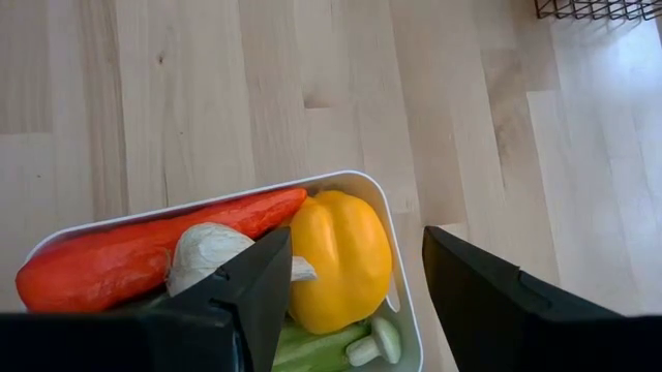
Tell me the end-effector-frame translation to the tray at (402, 289).
A) left: 35 mm; down: 81 mm; forward: 81 mm
B) left: 35 mm; up: 81 mm; forward: 81 mm
C) right: 35 mm; up: 81 mm; forward: 81 mm
D) right: 35 mm; down: 81 mm; forward: 81 mm
-> D
